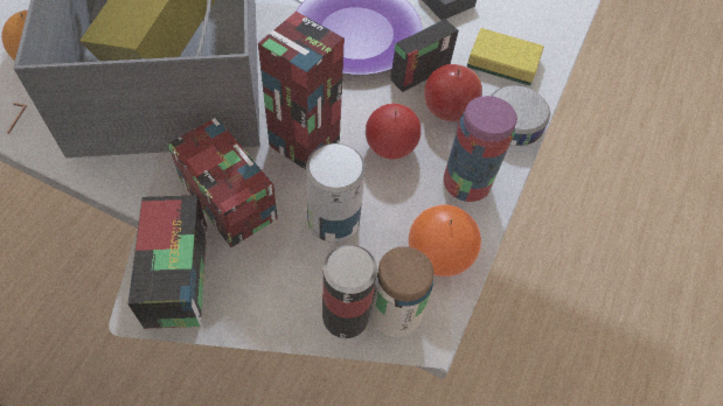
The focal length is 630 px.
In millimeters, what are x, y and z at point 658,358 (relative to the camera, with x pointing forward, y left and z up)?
(1618, -741, -390)

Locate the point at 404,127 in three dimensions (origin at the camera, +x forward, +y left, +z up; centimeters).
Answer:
(79.4, -5.4, 9.5)

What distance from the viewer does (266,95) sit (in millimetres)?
751

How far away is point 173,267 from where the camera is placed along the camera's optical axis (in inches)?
26.11

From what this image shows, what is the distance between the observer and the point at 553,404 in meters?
1.540

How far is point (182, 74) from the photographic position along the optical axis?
0.711m

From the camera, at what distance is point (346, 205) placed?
0.700m

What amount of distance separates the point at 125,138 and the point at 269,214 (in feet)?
0.719

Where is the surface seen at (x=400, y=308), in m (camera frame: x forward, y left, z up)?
(0.638, -0.038, -0.107)

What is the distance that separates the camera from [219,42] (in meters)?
0.939

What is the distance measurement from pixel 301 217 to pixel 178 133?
19.6 centimetres

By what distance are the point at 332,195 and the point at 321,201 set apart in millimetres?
21

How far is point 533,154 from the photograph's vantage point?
0.863m

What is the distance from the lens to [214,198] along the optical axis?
2.301 feet

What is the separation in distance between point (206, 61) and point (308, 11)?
32.0 cm

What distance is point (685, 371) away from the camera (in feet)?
5.265

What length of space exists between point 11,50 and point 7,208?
3.442ft
